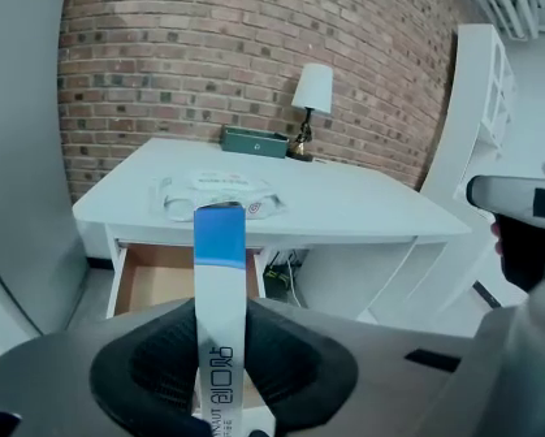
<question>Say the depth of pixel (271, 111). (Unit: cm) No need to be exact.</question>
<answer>about 81 cm</answer>
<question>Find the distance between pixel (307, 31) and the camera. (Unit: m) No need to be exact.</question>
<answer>about 0.67 m</answer>
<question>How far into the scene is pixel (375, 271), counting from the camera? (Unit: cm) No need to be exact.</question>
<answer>about 77 cm</answer>
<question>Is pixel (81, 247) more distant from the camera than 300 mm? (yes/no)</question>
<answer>yes</answer>
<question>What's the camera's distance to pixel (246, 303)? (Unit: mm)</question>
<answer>about 87 mm</answer>
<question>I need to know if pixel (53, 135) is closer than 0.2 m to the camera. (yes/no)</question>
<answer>no</answer>
